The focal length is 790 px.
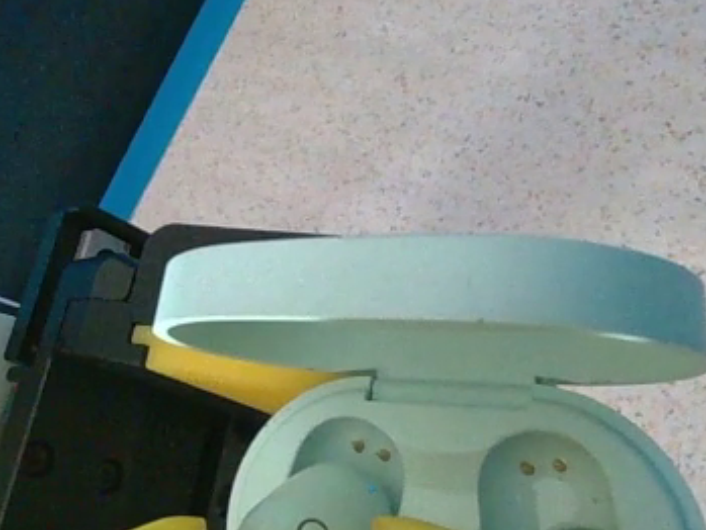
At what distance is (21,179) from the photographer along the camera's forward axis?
69.0 centimetres

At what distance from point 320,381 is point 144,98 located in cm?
68.4

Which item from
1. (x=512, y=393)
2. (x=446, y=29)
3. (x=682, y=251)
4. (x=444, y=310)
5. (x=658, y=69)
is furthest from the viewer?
(x=446, y=29)

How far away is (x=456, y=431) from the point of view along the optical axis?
0.344 ft

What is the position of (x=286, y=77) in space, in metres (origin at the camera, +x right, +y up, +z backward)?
(-0.054, 0.148, -0.625)

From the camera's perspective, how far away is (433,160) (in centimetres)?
50.9

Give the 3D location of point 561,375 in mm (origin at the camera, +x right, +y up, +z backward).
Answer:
(26, -14, -104)

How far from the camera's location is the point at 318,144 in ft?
1.892

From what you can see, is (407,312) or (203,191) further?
(203,191)

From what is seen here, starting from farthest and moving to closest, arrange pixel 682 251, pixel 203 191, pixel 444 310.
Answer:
pixel 203 191 > pixel 682 251 > pixel 444 310

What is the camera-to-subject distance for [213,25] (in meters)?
0.716

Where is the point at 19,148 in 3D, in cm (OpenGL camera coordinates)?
(-29.7, 10.4, -67.9)

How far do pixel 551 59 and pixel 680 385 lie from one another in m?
0.208

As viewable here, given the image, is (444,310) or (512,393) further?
(512,393)

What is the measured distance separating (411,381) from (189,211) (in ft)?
1.818

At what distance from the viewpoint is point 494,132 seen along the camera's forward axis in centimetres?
48.8

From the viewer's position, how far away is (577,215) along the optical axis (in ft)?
1.439

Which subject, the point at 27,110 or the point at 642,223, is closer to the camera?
the point at 642,223

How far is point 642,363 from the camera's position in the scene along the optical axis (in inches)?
3.73

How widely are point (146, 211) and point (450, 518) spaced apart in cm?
61.4

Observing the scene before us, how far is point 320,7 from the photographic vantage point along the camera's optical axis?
629 millimetres

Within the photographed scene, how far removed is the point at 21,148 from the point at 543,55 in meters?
0.453

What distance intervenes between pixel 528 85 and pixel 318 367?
0.409 metres
